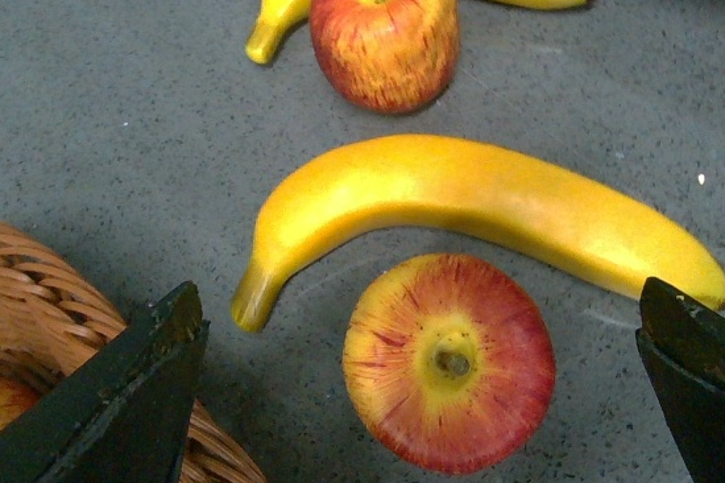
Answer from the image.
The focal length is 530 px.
How do I reposition the tool tip sideways and up or down so it's aimed at the basket seen at column 24, row 320? I need it in centimeters.

Left: 13.7 centimetres / down: 7.7 centimetres

Am I, at my fingertips, closer than 23 centimetres to the banana seen at column 501, row 195? Return a boolean.

True

Estimate the distance between the fingertips and the apple seen at column 384, row 20. I need it in centimeters.

14.6 centimetres

tcp to the basket seen at column 24, row 320 along the approach axis, how far
I need it in centimeters.

6.8 centimetres

